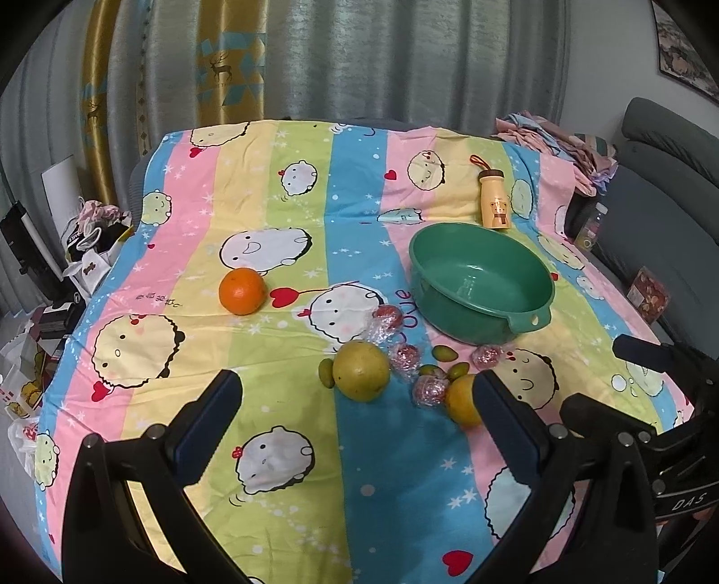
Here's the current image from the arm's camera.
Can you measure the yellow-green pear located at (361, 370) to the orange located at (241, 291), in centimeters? 18.6 centimeters.
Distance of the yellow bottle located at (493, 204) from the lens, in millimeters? 543 millimeters.
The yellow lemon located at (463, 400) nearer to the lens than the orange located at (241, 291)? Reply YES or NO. YES.
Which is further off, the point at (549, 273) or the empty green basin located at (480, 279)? The empty green basin located at (480, 279).
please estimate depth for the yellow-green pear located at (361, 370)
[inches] 9.5 inches.
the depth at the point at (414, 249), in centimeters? 36.9 centimeters.
